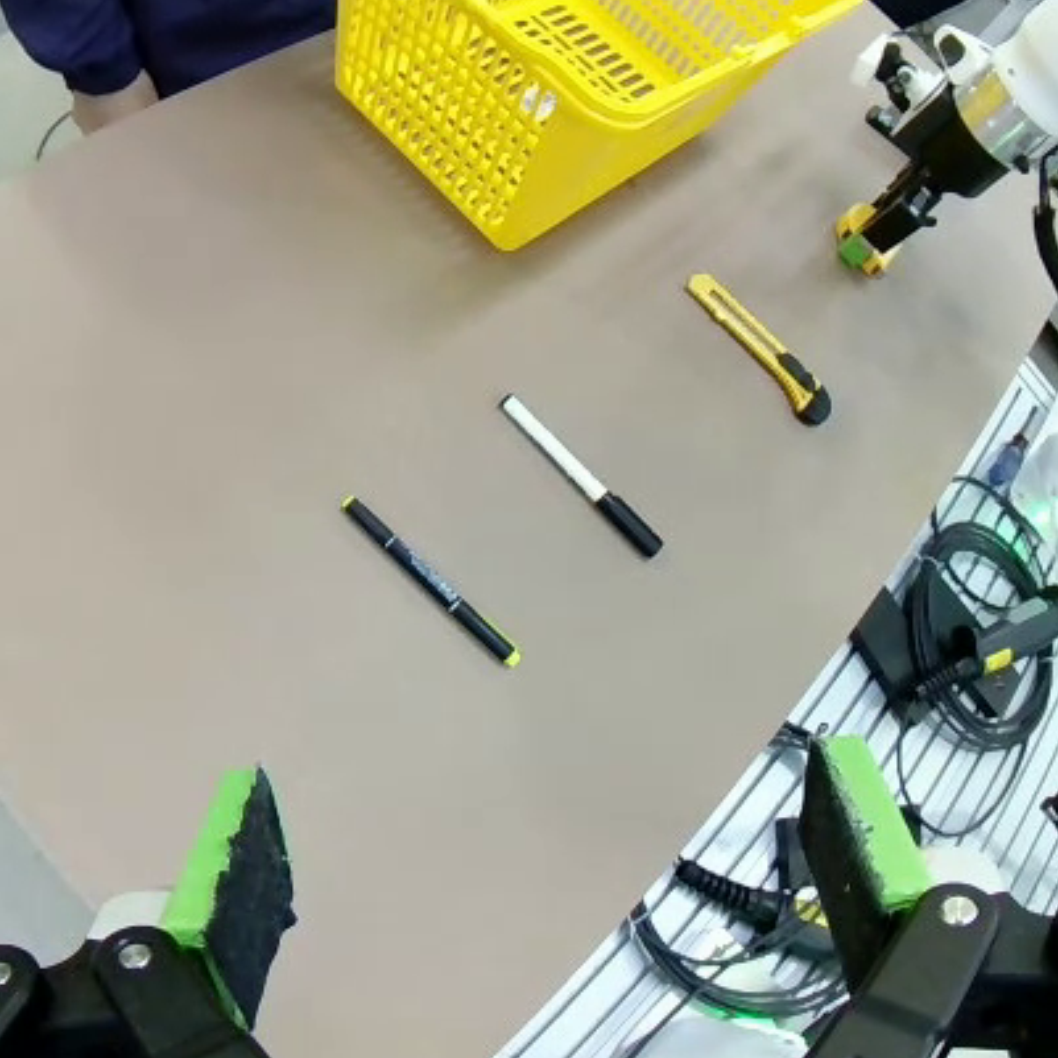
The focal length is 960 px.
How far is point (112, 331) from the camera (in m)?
0.540
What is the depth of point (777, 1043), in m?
0.565
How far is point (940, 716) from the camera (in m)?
0.802
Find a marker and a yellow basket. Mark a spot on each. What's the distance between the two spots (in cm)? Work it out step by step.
Marker: pixel (608, 502), depth ≈ 59.5 cm
Yellow basket: pixel (563, 1), depth ≈ 78.3 cm
Gap across the image ≈ 44.4 cm
Depth gap = 78.3 - 59.5 = 18.8 cm
Total distance = √(gap across the image² + depth gap²) = √(44.4² + 18.8²) = 48.2 cm
